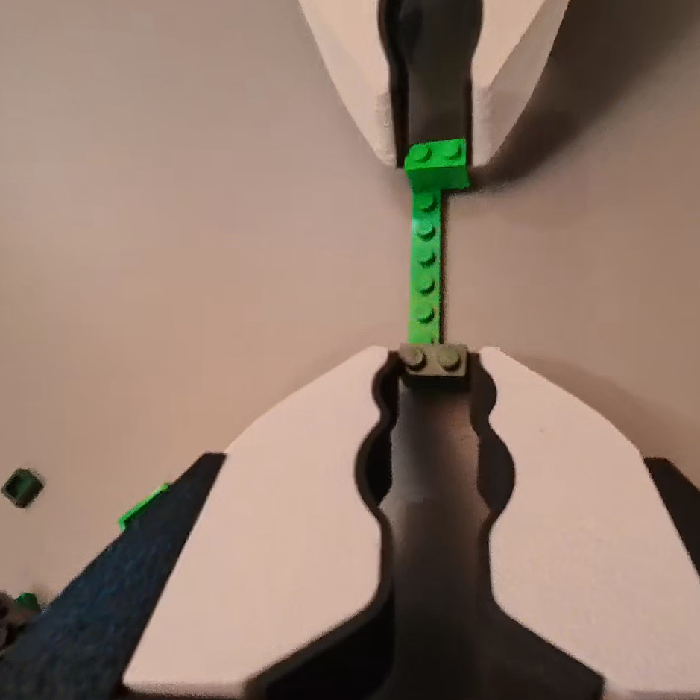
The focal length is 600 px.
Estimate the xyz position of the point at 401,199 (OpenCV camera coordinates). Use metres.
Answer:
(0.017, -0.041, 0.172)

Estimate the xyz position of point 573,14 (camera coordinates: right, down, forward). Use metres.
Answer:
(0.067, -0.097, 0.176)

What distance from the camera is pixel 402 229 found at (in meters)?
0.168

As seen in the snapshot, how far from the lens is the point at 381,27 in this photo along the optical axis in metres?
0.144

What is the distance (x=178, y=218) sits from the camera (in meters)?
0.196

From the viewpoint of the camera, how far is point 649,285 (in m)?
0.139

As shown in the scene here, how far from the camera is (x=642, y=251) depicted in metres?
0.142

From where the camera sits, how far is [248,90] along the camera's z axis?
0.677 ft

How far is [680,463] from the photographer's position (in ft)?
0.399

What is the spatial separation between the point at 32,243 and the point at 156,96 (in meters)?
0.063

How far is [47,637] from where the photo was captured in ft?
0.231

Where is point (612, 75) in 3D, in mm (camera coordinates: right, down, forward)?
(74, -75, 164)

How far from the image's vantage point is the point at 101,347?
0.613 ft
